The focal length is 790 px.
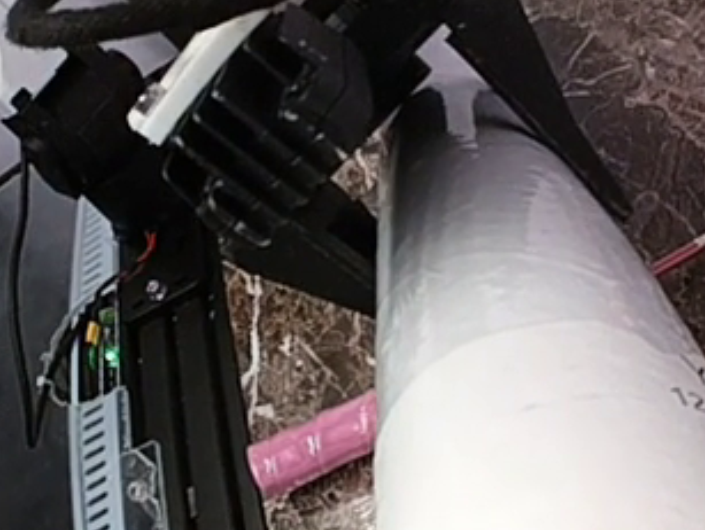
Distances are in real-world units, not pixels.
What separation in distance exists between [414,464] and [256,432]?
12.33 inches

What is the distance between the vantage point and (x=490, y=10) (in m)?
0.19

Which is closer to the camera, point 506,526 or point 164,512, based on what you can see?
point 506,526

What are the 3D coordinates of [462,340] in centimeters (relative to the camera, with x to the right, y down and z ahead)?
(1.8, 1.3, 13.0)

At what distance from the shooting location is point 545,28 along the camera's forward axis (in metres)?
0.51

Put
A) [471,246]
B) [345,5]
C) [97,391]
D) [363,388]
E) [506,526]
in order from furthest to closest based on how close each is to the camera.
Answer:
[97,391], [363,388], [345,5], [471,246], [506,526]

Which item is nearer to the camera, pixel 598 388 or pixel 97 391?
pixel 598 388

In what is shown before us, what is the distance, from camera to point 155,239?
0.55m

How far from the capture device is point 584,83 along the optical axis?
18.21 inches

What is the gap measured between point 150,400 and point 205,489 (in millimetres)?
80

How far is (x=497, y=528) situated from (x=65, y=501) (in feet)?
1.39

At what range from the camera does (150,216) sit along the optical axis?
0.54 m

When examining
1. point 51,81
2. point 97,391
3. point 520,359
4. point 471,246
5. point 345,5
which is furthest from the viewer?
point 97,391

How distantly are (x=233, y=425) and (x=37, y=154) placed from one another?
20.6cm

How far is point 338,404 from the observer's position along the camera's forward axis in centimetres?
40.2

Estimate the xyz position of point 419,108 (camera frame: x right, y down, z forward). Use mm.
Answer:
(20, -46, 231)

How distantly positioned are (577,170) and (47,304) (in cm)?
47.8

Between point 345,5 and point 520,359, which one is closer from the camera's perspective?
point 520,359

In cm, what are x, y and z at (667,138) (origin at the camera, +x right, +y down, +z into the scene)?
(17.3, -7.1, 40.9)

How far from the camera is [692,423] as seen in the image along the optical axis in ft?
0.33

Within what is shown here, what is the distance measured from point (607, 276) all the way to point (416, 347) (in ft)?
0.12

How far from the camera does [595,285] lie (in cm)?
13.5

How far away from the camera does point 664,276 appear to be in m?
0.36
